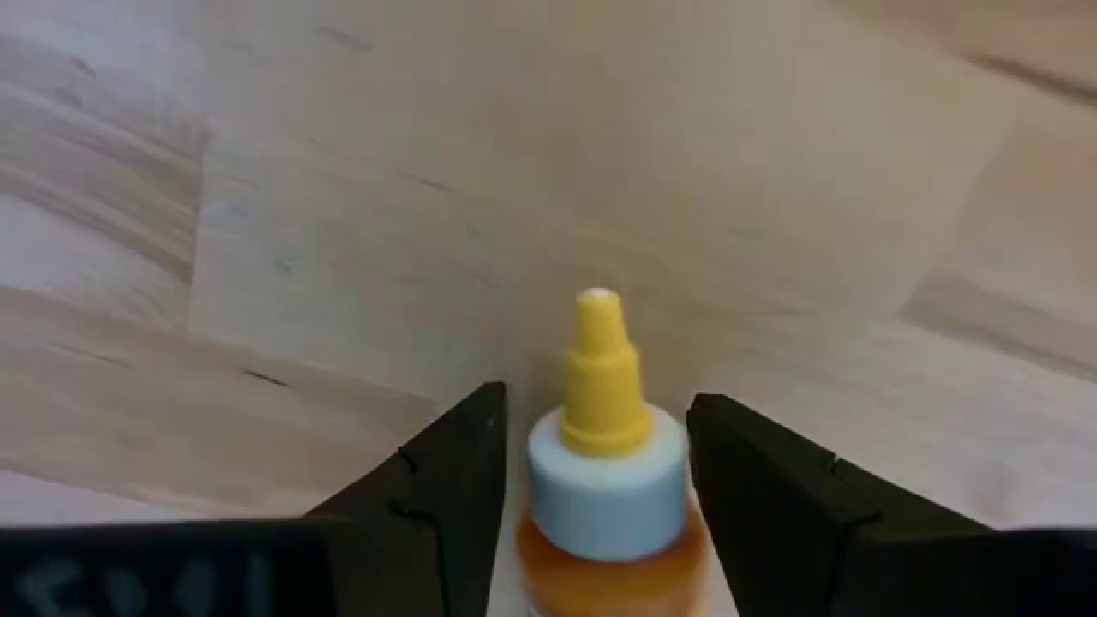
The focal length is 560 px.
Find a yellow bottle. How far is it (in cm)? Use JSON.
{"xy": [611, 537], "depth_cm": 8.6}
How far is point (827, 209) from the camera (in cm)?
9.7
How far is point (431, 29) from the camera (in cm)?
8.6
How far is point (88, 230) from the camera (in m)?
0.10
